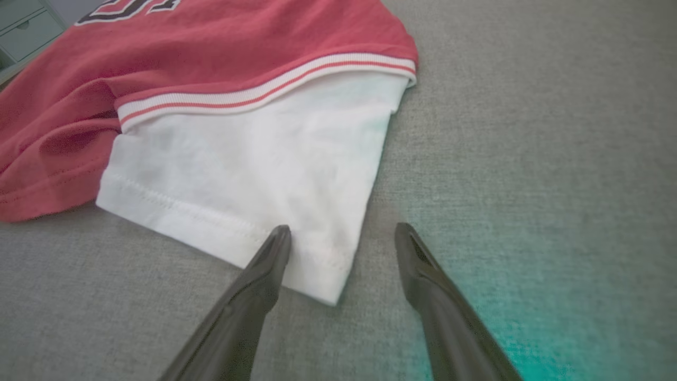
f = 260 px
> Find the depth of the surface at (x=373, y=14). (Unit: cm)
14.9 cm.
> Between the surface at (x=54, y=168) and the surface at (x=373, y=14), what's the distance, in cm?
18.7 cm.
> Estimate the camera's range to the surface at (x=568, y=91). (Unit: cm)
11.8 cm.
> Give the depth of the surface at (x=580, y=256) relative to the camera. (Unit: cm)
8.2 cm.
> Is it the case that the surface at (x=284, y=196) is closer to the camera than the surface at (x=88, y=216)?
Yes.
> What's the depth to the surface at (x=94, y=127), in cm?
13.1 cm.
> How far off is the surface at (x=54, y=168) from whoever took this picture, in cm?
12.1 cm.
